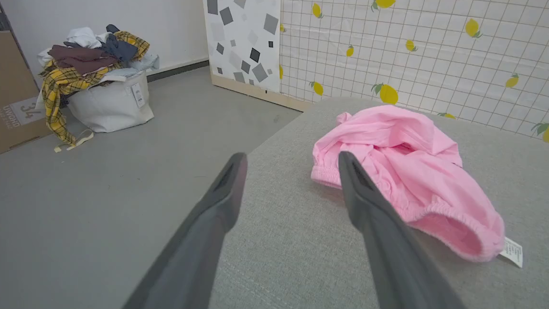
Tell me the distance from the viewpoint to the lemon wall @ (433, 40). 78.9 cm
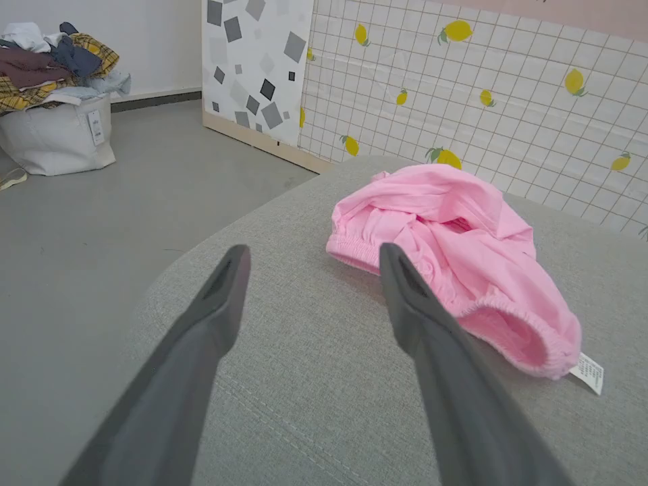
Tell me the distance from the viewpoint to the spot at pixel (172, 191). 106.3 cm
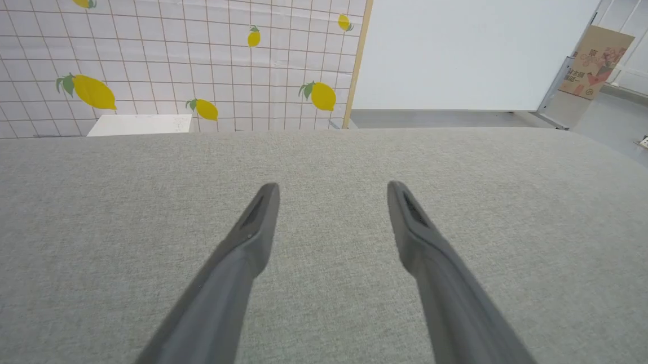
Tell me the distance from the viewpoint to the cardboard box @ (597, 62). 186.6 cm
